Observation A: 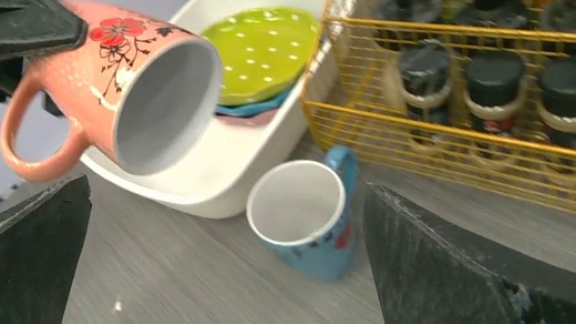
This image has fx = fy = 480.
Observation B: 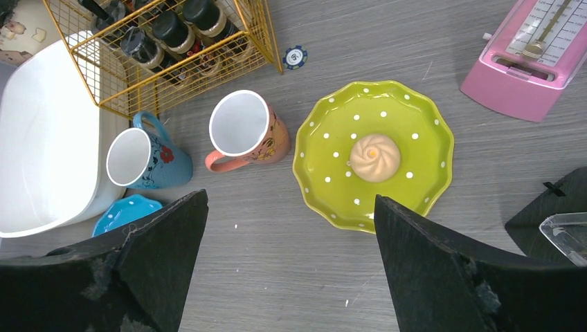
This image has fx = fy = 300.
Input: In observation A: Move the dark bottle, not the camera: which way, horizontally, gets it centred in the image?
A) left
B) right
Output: A
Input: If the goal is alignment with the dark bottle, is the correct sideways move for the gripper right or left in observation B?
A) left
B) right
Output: A
